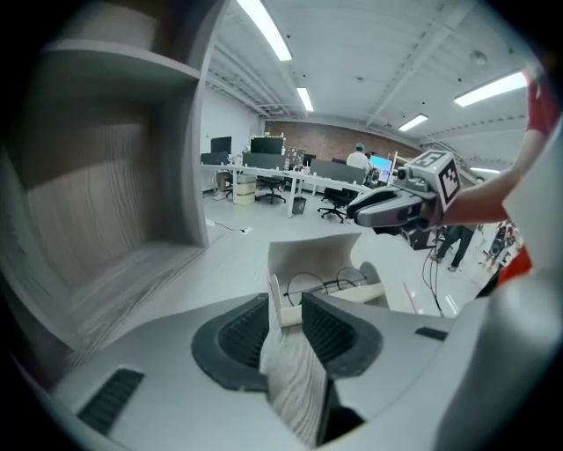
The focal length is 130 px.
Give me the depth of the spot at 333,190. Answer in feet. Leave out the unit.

7.9

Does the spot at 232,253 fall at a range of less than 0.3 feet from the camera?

No

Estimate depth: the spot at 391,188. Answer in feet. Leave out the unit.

0.7

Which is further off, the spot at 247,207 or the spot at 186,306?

spot at 247,207

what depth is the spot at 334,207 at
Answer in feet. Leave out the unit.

8.4

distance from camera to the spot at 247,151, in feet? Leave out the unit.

7.6

